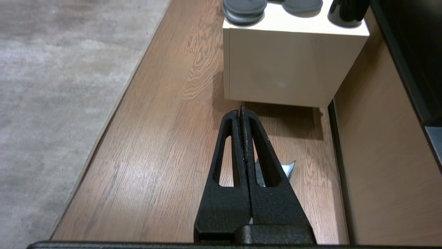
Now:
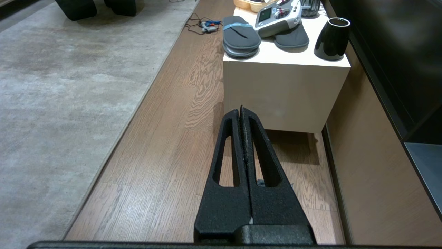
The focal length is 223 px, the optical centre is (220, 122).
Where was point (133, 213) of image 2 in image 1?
[131, 190]
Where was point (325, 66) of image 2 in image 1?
[340, 35]
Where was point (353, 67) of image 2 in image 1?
[371, 35]
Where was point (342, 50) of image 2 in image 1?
[361, 15]
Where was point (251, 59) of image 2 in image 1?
[255, 26]
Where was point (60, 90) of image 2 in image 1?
[47, 58]
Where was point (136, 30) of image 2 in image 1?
out of view
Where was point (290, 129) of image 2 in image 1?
[295, 103]
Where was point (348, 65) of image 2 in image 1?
[367, 34]
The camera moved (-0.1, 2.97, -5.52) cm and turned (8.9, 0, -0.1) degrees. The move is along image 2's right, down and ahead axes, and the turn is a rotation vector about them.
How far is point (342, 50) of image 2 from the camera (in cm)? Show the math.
Match in image 1: (361, 15)
Lens distortion: small
Corrected for the turn = (361, 15) rotated by (-8.9, 0, 0.1) degrees = (353, 55)
Disparity in x = 353 - 342 = 11 px
Pixels from centre = 353 - 220 = 133 px
Depth = (focal length * move right - pixels from centre * move ahead) / disparity = (223 * (-0.1) - 133 * (-5.52)) / 11 = (-22.3 - (-734.16)) / 11 = 711.86 / 11 = 64.7 cm
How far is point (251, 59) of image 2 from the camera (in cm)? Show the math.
Match in image 1: (255, 26)
Lens distortion: small
Corrected for the turn = (255, 26) rotated by (-8.9, 0, 0.1) degrees = (253, 65)
Disparity in y = 65 - 59 = 6 px, too small to triangulate
Depth by eye ≈ 67.9 cm
